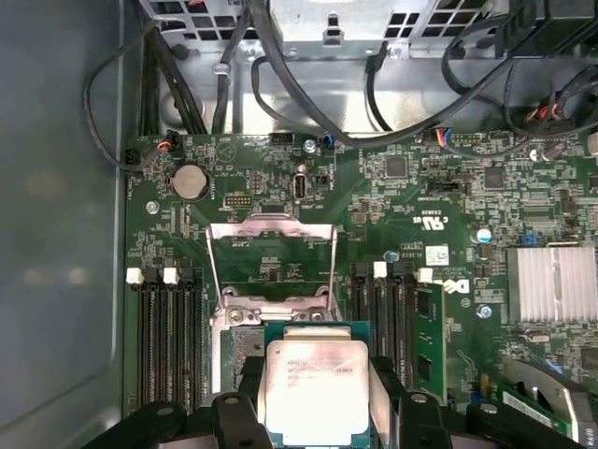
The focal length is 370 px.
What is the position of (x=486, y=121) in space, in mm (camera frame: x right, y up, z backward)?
(120, 68, -233)

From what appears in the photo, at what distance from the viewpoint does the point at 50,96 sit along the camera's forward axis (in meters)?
0.16

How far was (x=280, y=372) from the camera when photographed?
155 millimetres

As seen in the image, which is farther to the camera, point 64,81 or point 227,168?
point 227,168

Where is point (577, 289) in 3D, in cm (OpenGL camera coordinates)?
(15.7, -3.4, -20.4)

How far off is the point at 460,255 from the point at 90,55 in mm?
230

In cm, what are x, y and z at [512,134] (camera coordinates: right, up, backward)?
(13.0, 5.7, -22.2)

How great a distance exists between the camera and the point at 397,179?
0.725 feet

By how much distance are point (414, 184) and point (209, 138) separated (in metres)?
0.13

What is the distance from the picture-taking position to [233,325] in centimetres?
21.0

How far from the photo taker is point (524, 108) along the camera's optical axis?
226 mm

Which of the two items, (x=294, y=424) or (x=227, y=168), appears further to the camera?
(x=227, y=168)

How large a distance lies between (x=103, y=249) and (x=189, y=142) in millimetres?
79

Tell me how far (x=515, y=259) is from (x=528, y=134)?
0.233 ft

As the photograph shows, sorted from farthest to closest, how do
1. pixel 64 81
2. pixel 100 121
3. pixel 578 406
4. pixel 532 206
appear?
pixel 532 206
pixel 100 121
pixel 64 81
pixel 578 406

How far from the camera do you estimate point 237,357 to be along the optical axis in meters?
0.21

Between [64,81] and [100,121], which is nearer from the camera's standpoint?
[64,81]

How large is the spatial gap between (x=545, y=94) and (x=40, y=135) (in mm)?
273

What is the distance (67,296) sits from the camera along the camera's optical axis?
0.17 metres

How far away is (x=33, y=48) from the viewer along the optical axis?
0.15 meters

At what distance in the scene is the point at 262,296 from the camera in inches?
8.54

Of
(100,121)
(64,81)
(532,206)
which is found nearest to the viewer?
(64,81)

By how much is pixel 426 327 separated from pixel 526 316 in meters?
0.06
